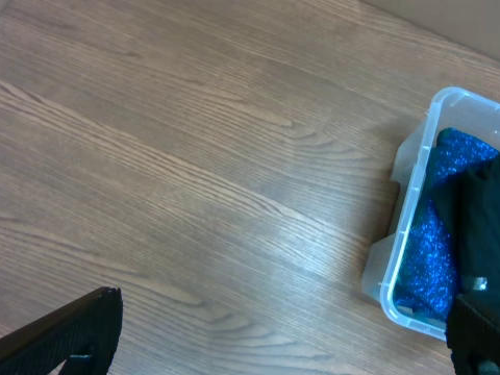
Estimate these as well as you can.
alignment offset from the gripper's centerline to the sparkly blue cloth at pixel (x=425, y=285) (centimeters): right 15.2 and down 17.7
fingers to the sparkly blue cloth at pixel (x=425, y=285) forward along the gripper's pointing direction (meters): 0.205
